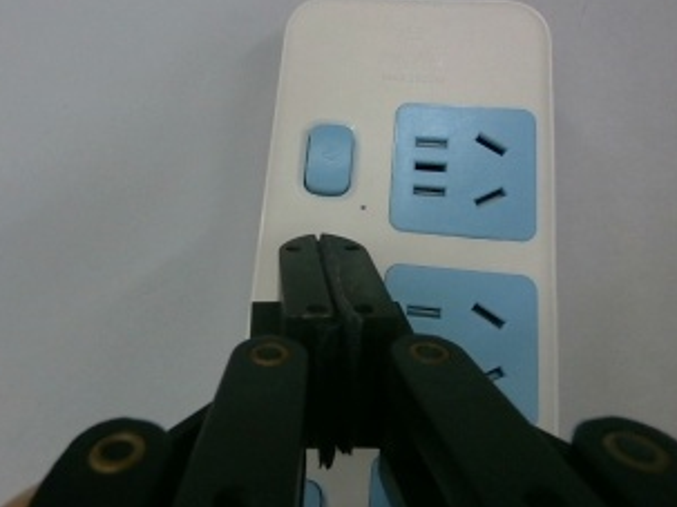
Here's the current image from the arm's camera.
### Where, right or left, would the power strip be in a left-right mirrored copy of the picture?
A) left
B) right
A) left

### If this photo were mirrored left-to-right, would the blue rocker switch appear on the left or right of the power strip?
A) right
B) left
A) right

